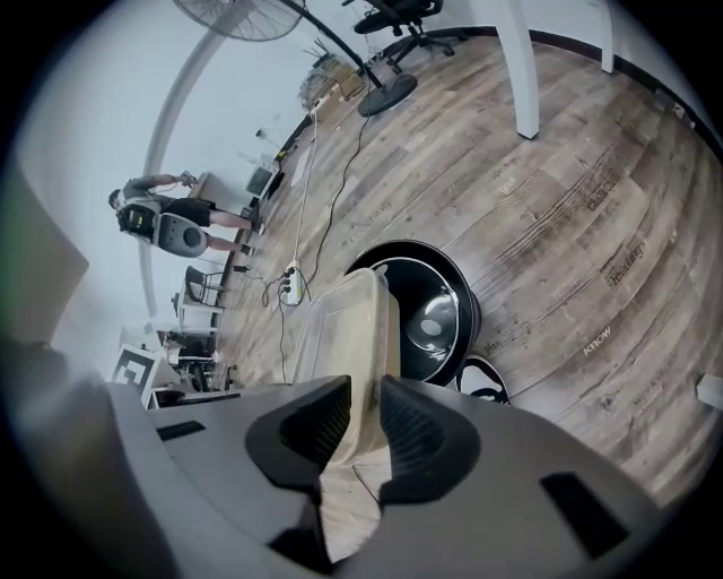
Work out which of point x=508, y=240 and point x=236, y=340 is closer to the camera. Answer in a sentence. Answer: Of point x=508, y=240 and point x=236, y=340, the lower depth value goes to point x=508, y=240.
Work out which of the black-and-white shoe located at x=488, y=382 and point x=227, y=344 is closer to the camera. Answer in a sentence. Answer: Of the black-and-white shoe located at x=488, y=382 and point x=227, y=344, the lower depth value goes to the black-and-white shoe located at x=488, y=382.
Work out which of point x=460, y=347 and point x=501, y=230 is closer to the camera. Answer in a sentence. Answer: Of point x=460, y=347 and point x=501, y=230, the lower depth value goes to point x=460, y=347.
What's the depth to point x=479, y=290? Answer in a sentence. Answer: The distance from the camera to point x=479, y=290 comes out to 38.9 centimeters.
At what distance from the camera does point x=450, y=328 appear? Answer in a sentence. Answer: Relative to the camera, point x=450, y=328 sits at a depth of 40.0 centimeters.
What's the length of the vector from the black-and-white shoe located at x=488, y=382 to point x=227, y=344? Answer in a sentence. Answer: The estimated distance from point x=227, y=344 to the black-and-white shoe located at x=488, y=382 is 295.7 centimeters.
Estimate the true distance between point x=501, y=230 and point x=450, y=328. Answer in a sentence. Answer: The Euclidean distance from point x=501, y=230 to point x=450, y=328 measures 28.8 centimeters.
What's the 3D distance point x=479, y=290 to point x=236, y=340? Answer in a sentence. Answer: From point x=479, y=290 to point x=236, y=340 it is 229.6 centimeters.
